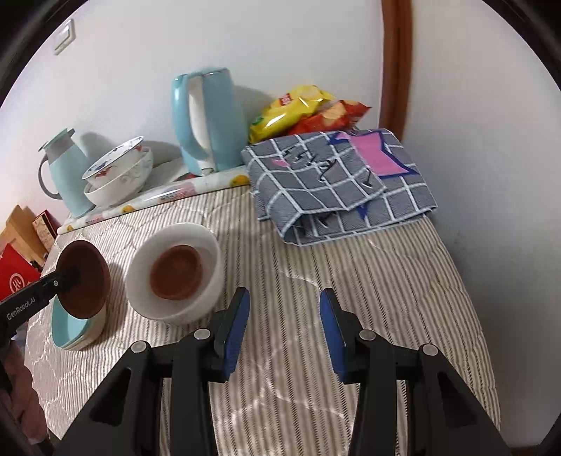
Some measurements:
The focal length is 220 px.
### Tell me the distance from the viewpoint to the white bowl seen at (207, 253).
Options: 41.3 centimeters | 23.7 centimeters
23.7 centimeters

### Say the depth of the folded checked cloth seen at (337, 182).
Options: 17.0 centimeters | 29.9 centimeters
29.9 centimeters

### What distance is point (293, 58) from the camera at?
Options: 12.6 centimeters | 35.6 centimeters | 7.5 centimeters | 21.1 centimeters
35.6 centimeters

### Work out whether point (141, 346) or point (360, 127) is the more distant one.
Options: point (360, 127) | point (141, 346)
point (360, 127)

